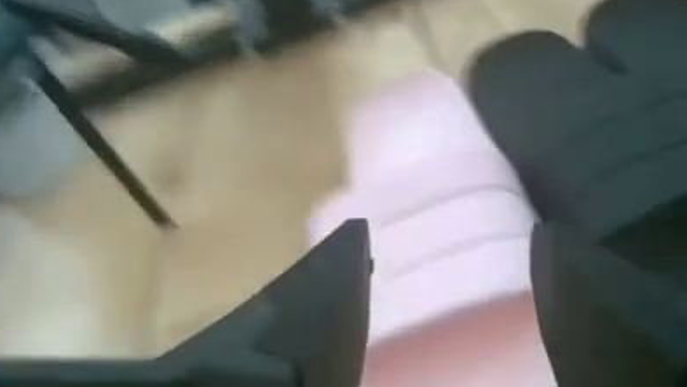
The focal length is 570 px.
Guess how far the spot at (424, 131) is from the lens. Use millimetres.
287 millimetres
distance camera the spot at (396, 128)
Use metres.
0.300 metres
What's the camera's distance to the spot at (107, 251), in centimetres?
47.8 centimetres
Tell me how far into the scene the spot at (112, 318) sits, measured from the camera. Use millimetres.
417 millimetres
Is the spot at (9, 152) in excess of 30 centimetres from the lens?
yep
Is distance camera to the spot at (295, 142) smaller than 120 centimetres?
yep
